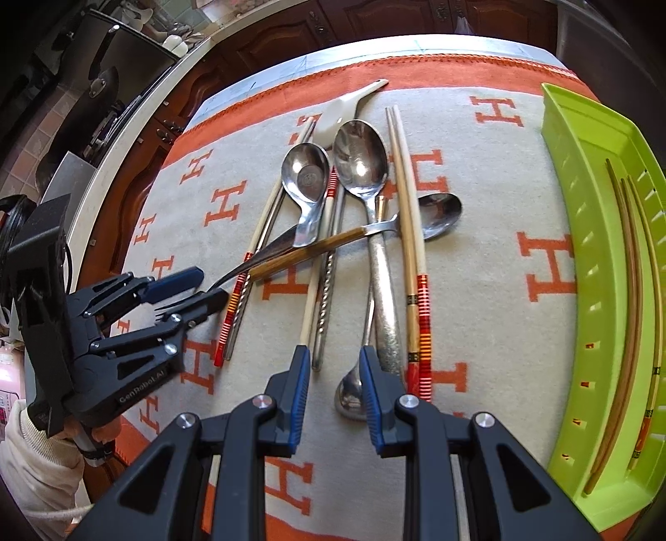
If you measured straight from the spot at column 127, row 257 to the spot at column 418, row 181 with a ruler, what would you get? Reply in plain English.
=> About 15.3 inches.
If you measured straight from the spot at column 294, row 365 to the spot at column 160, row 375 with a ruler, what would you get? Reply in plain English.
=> About 3.2 inches.
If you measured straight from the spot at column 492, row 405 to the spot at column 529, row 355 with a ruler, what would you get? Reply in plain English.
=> About 1.4 inches.
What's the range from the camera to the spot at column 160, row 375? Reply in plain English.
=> I'd estimate 4.3 inches.
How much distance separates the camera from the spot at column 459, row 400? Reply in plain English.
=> The spot at column 459, row 400 sits about 4.6 inches away.
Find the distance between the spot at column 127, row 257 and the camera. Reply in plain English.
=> Depth: 11.2 inches.
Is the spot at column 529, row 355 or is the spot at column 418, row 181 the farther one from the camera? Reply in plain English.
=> The spot at column 418, row 181 is deeper.
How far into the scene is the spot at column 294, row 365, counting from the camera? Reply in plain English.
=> Somewhere near 4.0 inches.
